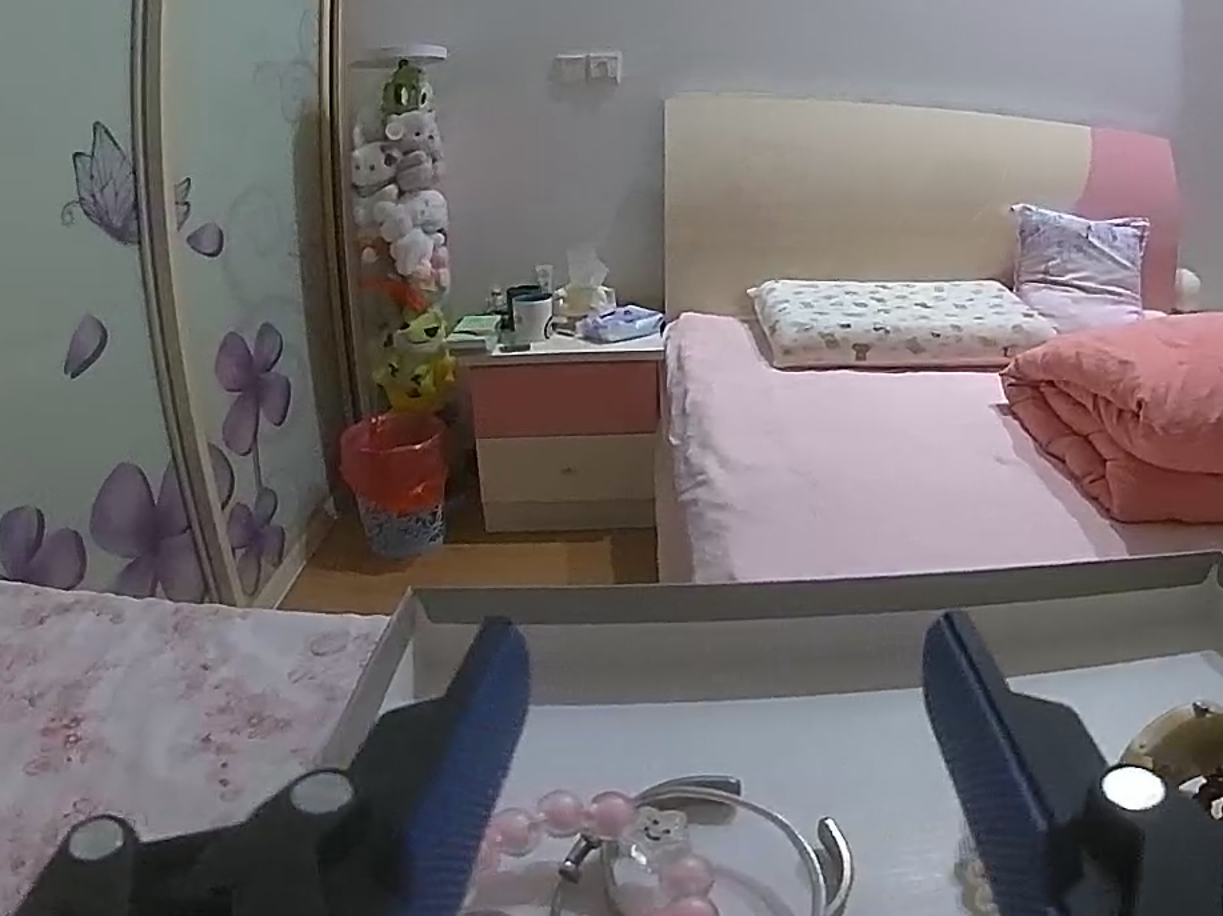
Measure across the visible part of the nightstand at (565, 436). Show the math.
Real size ≈ 45.8 cm
Edge pixels: (562, 333), (568, 528)
Size in pixels = √((568 − 562)² + (528 − 333)²) = 195 px
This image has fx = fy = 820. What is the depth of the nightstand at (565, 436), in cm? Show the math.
Distance from the camera = focal length × real size ÷ size in pixels = 820 × 45.8 ÷ 195 = 192.6 cm
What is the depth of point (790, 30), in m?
1.922
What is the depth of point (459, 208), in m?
1.985
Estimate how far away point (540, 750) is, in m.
0.240
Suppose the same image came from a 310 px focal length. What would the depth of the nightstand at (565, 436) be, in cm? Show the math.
Distance from the camera = focal length × real size ÷ size in pixels = 310 × 45.8 ÷ 195 = 72.8 cm
